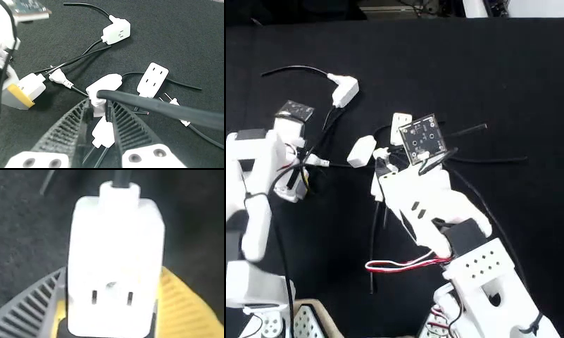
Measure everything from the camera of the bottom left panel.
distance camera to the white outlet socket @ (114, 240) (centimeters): 9.7
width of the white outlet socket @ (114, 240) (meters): 0.031
